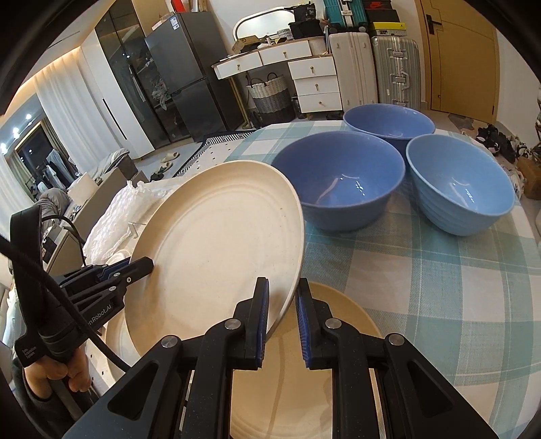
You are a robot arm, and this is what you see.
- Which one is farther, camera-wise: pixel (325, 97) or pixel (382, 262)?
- Pixel (325, 97)
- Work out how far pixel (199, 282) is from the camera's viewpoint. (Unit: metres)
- 0.17 metres
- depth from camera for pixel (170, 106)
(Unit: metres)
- 1.92 metres
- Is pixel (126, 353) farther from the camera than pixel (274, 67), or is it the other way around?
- Pixel (274, 67)
